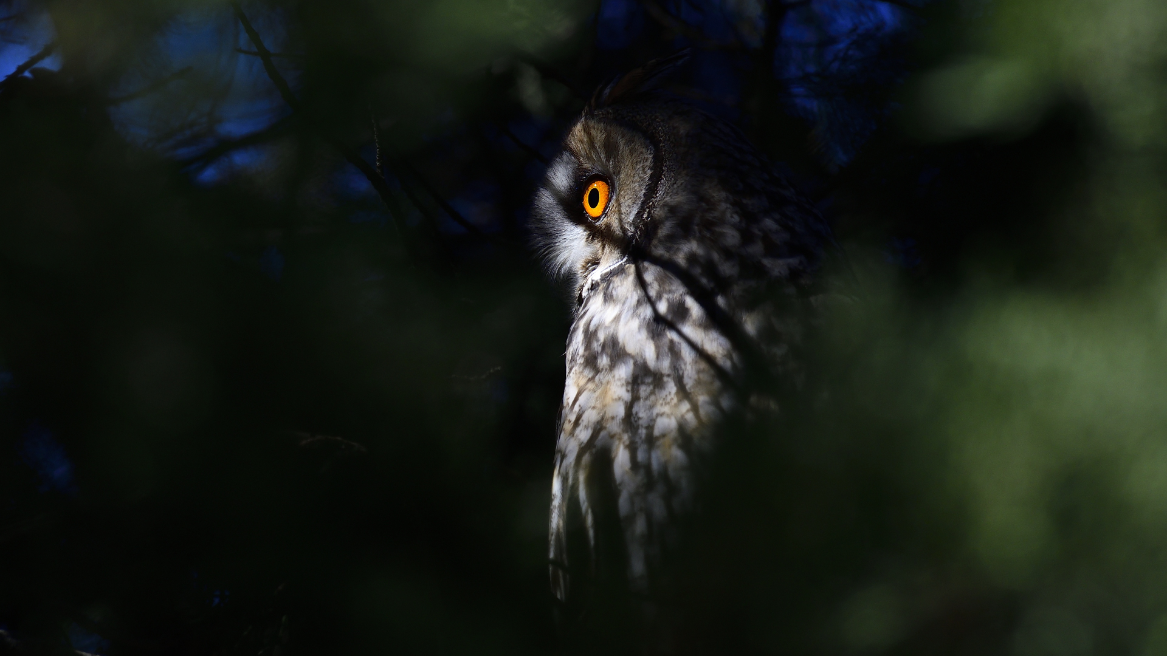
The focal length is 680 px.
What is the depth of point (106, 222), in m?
0.236
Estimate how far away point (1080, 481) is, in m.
0.164
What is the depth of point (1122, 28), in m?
0.189
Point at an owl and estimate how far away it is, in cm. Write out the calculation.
Location: (663, 314)
Endpoints: (621, 576), (686, 53)
Size in the image = √((686 − 621)² + (576 − 53)²) = 527 px
True size ≈ 30.0 cm
Depth = focal length × true size / size in the image = 680 × 30.0 / 527 = 38.7 cm
